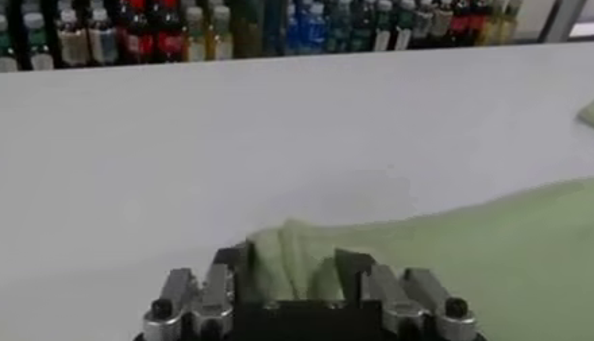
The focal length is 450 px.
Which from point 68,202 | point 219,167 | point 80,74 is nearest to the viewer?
point 68,202

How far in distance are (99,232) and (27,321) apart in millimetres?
56

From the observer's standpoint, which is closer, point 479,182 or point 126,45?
point 479,182

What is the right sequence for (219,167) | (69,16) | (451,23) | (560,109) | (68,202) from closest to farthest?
(68,202) < (219,167) < (560,109) < (69,16) < (451,23)

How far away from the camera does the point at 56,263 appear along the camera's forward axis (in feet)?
0.713

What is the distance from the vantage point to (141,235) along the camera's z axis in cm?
23.9

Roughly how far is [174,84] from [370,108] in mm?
164

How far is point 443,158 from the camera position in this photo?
334mm

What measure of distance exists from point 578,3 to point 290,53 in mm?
830

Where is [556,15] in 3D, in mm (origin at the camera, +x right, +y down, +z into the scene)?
(761, -457, 1336)

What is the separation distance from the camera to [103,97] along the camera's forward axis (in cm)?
33.3

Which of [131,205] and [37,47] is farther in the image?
[37,47]

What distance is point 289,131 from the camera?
332 mm

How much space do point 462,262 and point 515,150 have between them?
141 mm

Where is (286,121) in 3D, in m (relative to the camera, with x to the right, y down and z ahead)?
(-0.008, -0.037, 0.341)

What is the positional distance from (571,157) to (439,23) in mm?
1093

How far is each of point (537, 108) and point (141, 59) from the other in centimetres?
90.0

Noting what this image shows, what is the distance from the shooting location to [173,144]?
0.301 meters

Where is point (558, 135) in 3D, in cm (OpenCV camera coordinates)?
(21.6, -3.0, 38.2)

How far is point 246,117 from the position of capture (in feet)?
1.111

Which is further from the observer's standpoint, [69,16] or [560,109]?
[69,16]

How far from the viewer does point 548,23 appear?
4.573ft

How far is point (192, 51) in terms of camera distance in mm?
1097
